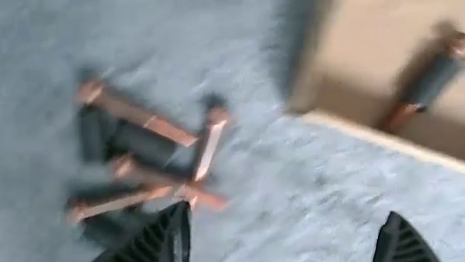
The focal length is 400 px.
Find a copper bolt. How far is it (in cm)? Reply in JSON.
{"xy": [92, 92], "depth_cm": 23.4}
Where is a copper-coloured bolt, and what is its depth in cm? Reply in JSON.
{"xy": [84, 209], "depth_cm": 24.3}
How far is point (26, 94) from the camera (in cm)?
24.4
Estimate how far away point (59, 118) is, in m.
0.246
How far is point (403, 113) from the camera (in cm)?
24.5
